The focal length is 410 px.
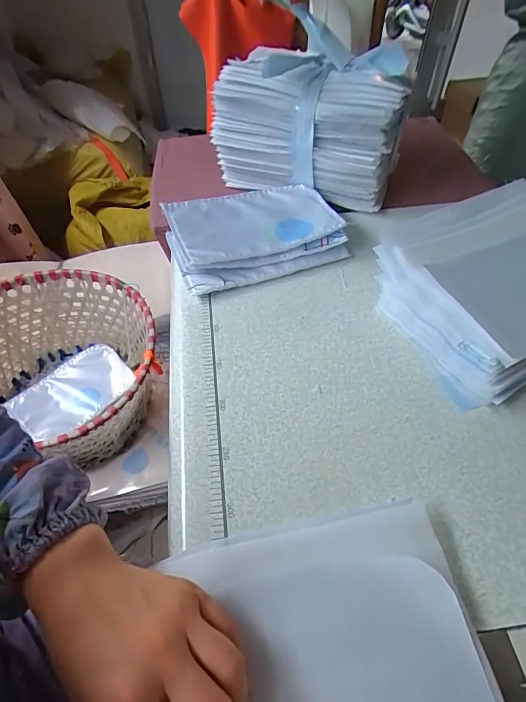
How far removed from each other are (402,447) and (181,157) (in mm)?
665

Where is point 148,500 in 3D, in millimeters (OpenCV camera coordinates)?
(-240, 313, 856)

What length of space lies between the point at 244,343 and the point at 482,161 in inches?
70.94

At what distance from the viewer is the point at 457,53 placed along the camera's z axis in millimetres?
2147

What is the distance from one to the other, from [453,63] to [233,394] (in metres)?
2.578

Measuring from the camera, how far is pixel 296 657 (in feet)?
0.886

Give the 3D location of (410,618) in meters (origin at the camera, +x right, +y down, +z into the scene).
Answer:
(0.099, 0.180, 0.276)

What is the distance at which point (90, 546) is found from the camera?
0.287 m

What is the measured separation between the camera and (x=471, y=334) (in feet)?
1.207

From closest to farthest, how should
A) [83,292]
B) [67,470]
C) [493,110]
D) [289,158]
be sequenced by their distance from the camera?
[67,470]
[289,158]
[83,292]
[493,110]

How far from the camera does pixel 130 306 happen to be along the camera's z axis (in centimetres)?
87.6

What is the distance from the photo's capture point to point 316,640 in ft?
0.900

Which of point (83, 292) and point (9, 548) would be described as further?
point (83, 292)

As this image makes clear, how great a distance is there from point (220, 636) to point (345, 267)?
414 millimetres

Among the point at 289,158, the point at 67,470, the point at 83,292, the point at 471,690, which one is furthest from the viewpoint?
the point at 83,292

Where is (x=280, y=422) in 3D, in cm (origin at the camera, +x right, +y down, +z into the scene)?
(1.7, 6.8, 38.5)

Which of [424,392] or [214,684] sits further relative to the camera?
[424,392]

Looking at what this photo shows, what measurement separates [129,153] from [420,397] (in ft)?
5.371

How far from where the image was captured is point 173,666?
0.228 meters

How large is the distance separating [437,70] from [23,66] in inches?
79.78

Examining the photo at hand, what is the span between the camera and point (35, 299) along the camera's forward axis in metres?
0.899

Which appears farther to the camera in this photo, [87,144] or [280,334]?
[87,144]

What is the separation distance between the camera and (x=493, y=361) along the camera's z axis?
1.190 ft
